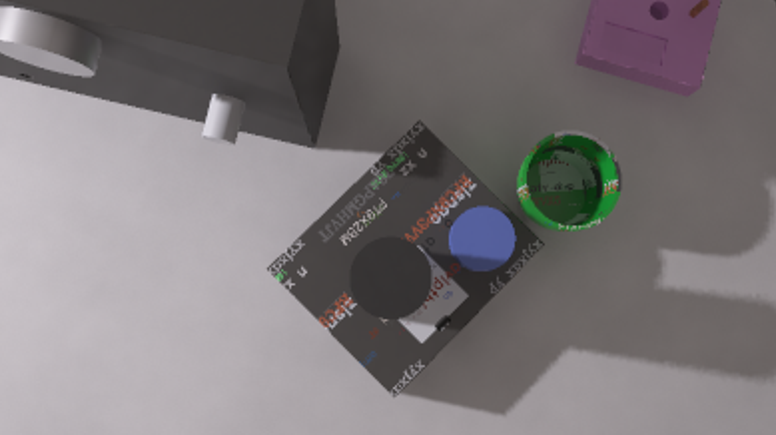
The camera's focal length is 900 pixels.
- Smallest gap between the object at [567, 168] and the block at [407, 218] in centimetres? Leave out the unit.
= 0.5
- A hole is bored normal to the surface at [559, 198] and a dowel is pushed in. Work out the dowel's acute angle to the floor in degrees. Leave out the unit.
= 90
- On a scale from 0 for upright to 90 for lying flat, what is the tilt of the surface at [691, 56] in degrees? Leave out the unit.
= 90
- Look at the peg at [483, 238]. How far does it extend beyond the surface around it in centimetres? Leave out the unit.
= 1.1
